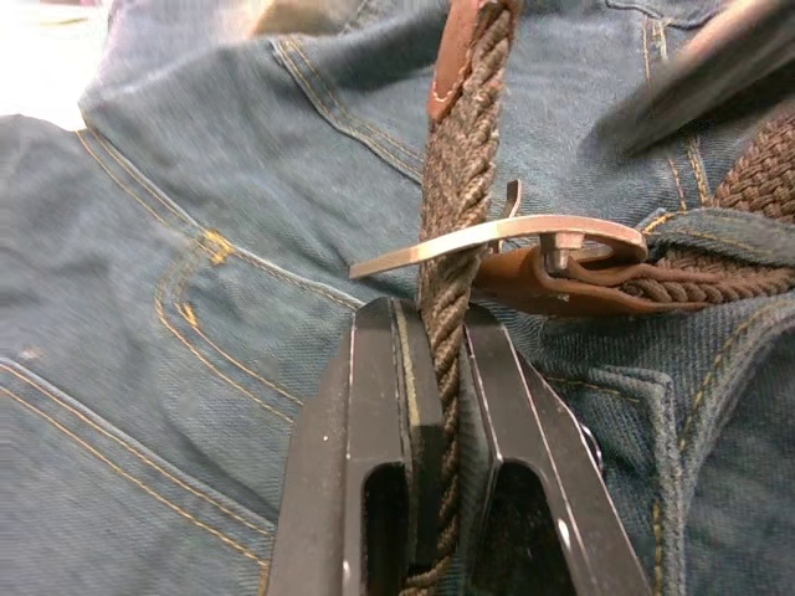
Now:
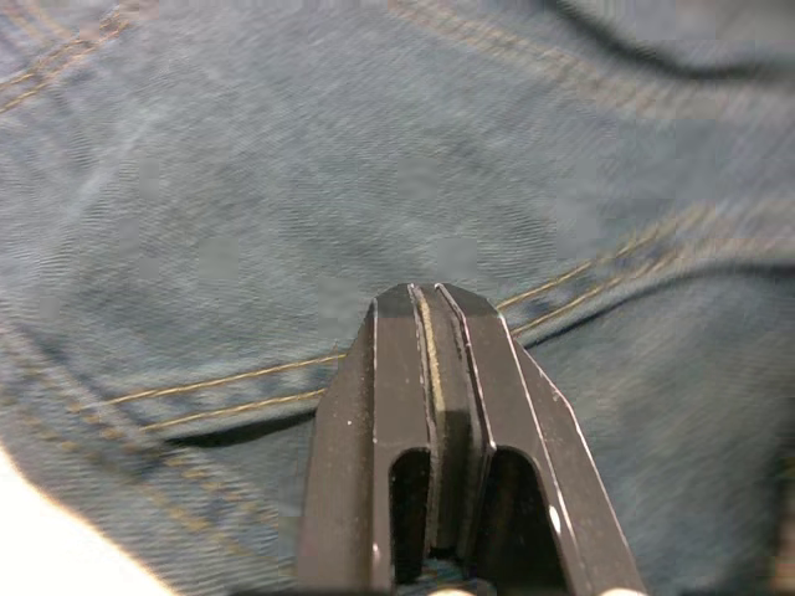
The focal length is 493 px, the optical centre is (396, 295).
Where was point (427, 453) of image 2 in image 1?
on the gripper
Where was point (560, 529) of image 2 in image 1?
on the gripper
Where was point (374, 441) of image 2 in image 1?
on the gripper
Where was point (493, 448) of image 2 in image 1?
on the gripper
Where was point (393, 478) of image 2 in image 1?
on the gripper
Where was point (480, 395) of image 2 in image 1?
on the gripper
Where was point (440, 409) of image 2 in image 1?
on the gripper
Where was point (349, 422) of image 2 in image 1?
on the gripper
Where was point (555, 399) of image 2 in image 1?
on the gripper
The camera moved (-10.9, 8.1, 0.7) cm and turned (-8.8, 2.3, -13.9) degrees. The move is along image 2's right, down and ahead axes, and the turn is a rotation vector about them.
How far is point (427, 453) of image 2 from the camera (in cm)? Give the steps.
Match in image 1: it moves with the camera, so can't triangulate
Depth by eye ≈ 5.5 cm
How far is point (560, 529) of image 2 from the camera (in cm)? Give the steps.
Match in image 1: it moves with the camera, so can't triangulate
Depth by eye ≈ 5.1 cm
